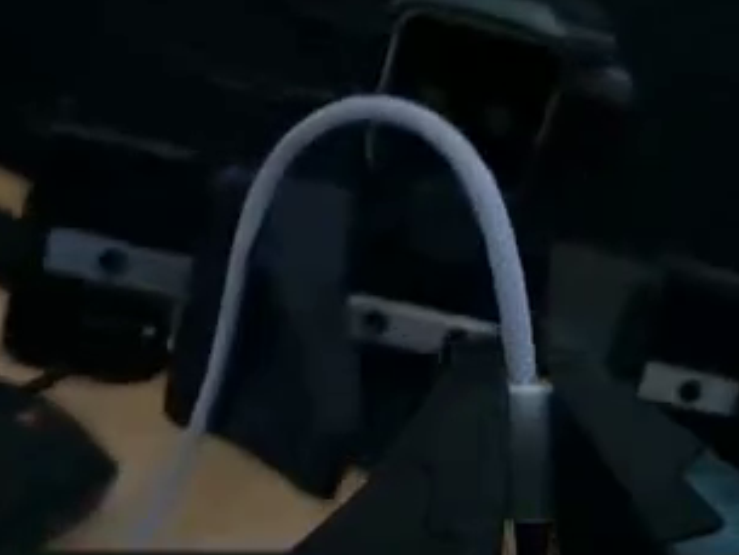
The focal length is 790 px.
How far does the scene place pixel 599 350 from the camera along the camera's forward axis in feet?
0.617

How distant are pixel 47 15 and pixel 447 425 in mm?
1104

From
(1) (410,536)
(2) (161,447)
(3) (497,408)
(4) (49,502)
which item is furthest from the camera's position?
(2) (161,447)

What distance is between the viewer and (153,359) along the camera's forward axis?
199mm

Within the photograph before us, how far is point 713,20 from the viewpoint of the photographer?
3.137 ft

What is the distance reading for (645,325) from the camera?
196mm

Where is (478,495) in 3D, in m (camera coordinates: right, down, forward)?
(0.009, 0.018, 0.065)

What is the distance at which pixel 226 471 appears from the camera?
497mm

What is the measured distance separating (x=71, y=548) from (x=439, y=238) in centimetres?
27.9

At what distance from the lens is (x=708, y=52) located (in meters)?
0.962

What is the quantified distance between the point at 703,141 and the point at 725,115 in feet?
0.144

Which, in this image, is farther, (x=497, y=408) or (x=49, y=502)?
(x=49, y=502)

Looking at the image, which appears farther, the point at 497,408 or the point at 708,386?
the point at 708,386

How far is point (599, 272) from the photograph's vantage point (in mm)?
193

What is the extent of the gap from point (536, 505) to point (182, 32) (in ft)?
3.283

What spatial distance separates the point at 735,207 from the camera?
98.5 centimetres

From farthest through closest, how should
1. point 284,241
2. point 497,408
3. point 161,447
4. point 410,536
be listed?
point 161,447
point 284,241
point 497,408
point 410,536

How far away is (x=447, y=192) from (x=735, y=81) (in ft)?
3.001

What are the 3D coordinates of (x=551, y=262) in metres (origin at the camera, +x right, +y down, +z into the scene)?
(0.046, -0.004, 0.196)

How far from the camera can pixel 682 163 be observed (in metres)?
0.987

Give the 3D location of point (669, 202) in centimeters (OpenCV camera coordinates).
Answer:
(39.6, -9.9, 99.8)

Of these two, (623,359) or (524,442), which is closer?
(524,442)

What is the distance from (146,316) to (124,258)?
0.015 meters
